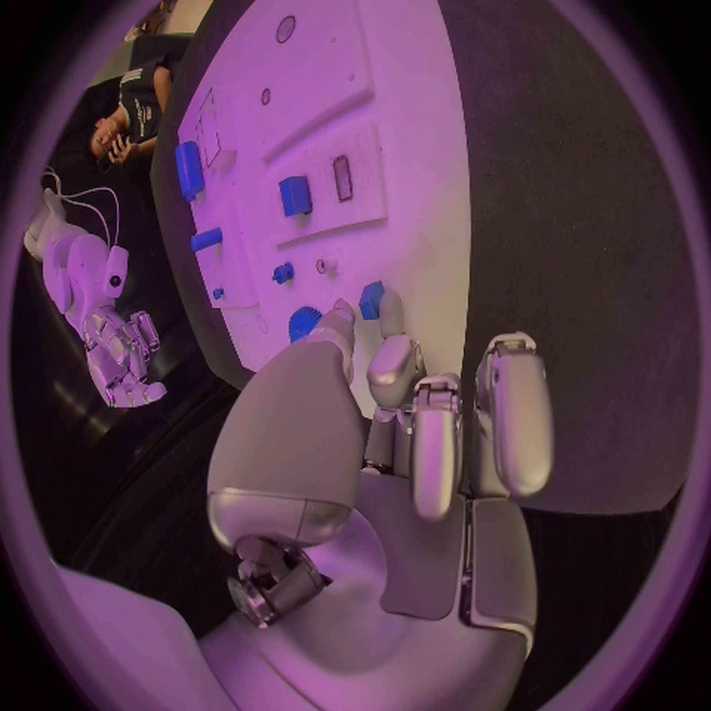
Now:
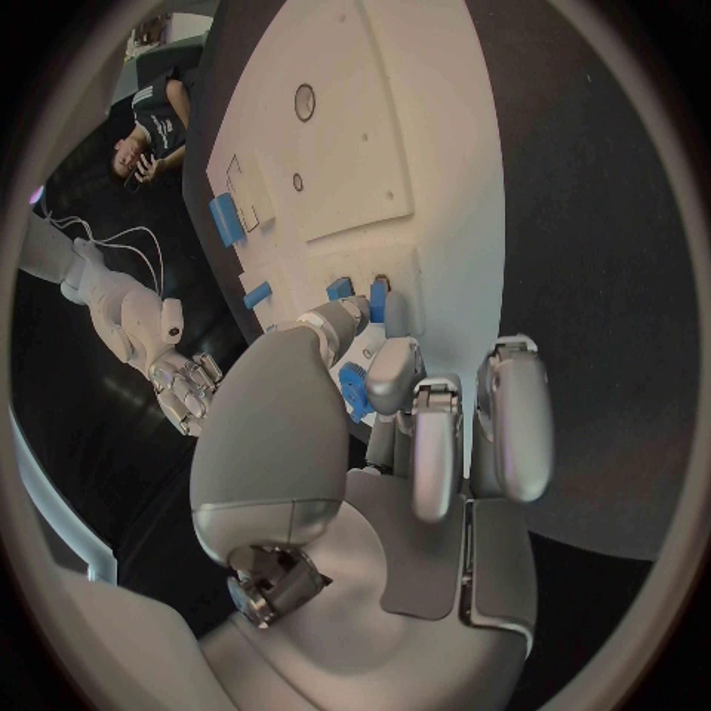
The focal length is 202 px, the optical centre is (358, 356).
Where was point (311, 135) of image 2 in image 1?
[286, 51]
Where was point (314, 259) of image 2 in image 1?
[270, 176]
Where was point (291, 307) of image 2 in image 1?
[241, 255]
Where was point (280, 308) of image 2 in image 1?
[230, 258]
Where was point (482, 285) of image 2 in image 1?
[445, 147]
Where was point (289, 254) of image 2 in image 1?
[245, 186]
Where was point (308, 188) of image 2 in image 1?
[275, 99]
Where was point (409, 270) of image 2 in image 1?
[368, 144]
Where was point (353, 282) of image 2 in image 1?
[308, 180]
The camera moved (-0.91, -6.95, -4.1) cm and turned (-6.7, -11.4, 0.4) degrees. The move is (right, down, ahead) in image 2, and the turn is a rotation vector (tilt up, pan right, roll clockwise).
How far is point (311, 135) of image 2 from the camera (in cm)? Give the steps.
Same point in image 1: (286, 51)
Lens distortion: too large to triangulate
Depth: about 10.4 cm
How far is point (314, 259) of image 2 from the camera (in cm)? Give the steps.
Same point in image 1: (270, 176)
Lens distortion: too large to triangulate
Depth: about 17.7 cm
